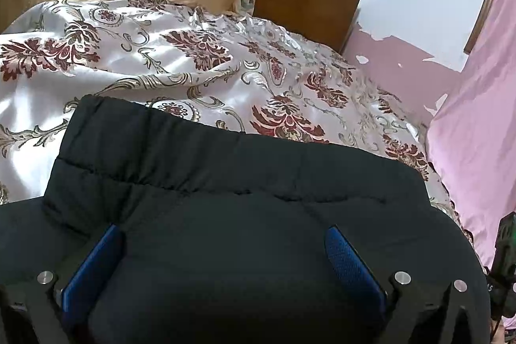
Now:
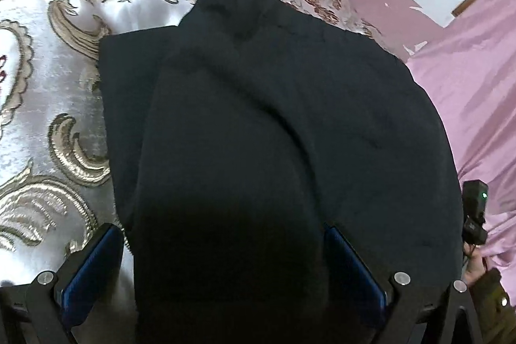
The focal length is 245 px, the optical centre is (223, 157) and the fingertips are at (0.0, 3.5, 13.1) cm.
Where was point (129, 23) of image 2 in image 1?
[36, 176]
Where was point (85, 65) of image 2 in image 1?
out of view
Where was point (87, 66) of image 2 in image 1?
out of view
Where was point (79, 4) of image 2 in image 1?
out of view
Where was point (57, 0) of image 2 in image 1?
out of view
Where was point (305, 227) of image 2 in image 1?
out of view
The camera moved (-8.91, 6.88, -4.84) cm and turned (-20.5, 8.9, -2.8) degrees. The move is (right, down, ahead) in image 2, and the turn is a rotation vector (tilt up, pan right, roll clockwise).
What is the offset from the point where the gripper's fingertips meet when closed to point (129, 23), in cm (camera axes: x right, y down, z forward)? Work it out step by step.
Same point in image 1: (36, 176)
Lens distortion: too large to triangulate
Depth by eye ≈ 16.8 cm
Right of the camera ≈ -7.7 cm
Down from the camera ≈ -11.0 cm
From the fingertips = (right, down, depth) - fingertips = (-7.7, -11.0, 16.8) - (0.0, 3.5, 13.1) = (-7.7, -14.5, 3.7) cm
Would closing now pinch that exact spot? no
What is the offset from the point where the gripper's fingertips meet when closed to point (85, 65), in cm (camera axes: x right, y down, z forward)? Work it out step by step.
Same point in image 1: out of view, so can't triangulate
Depth by eye ≈ 11.4 cm
Right of the camera ≈ -7.8 cm
Down from the camera ≈ -5.2 cm
From the fingertips = (right, down, depth) - fingertips = (-7.8, -5.2, 11.4) - (0.0, 3.5, 13.1) = (-7.8, -8.7, -1.7) cm
Would closing now pinch that exact spot? no
